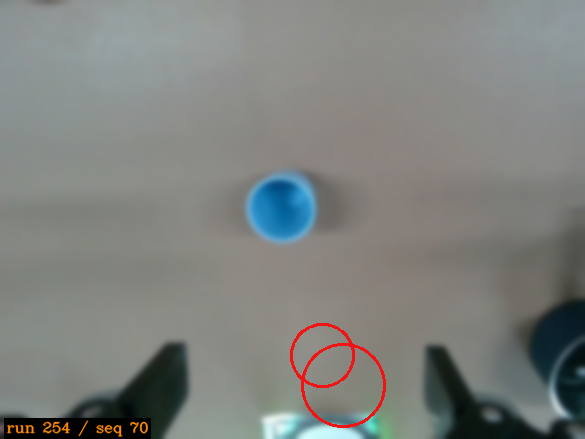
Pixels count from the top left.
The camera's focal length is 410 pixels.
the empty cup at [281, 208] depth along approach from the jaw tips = 40 cm
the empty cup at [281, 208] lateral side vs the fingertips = Left
